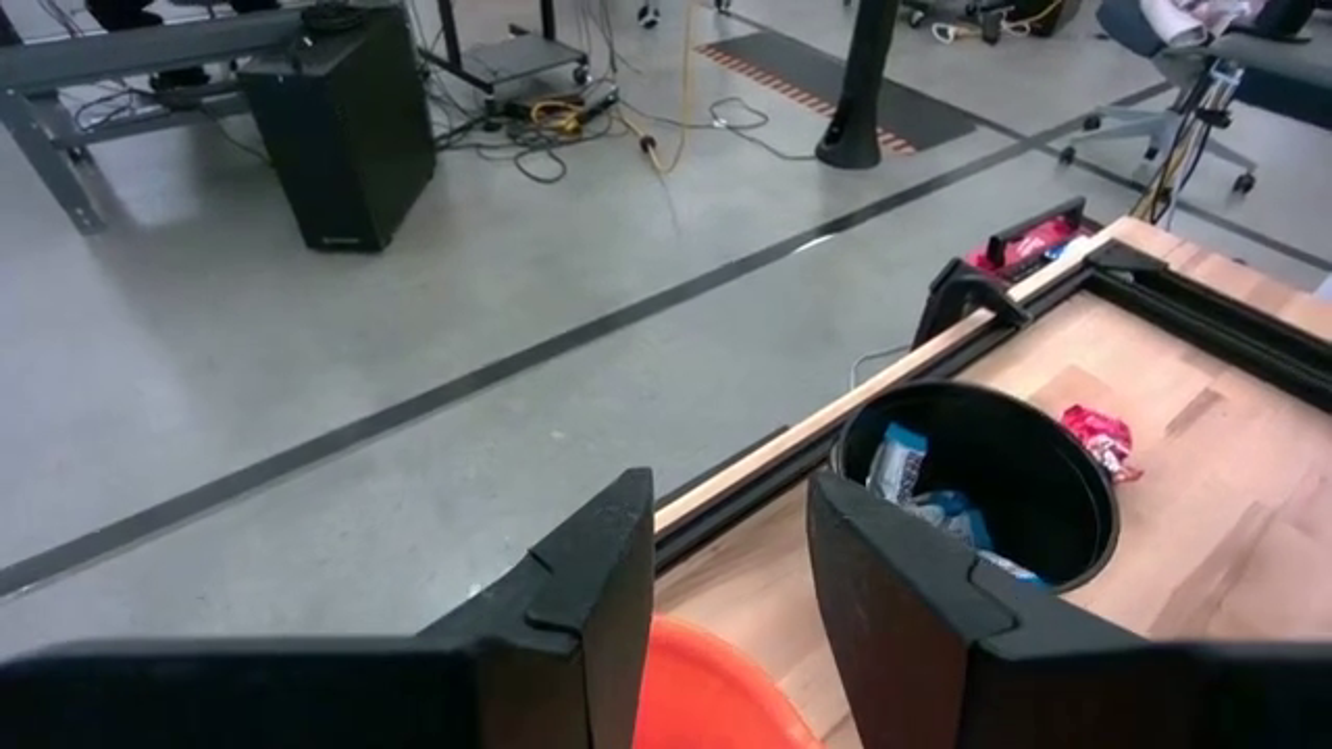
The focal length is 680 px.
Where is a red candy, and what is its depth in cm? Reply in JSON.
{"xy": [1104, 433], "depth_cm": 51.5}
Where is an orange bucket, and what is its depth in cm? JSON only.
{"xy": [714, 706], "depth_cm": 27.7}
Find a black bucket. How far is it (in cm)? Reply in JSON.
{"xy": [1006, 456], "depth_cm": 42.2}
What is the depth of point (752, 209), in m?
2.388
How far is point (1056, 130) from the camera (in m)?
2.910
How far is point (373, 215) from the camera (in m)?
2.060
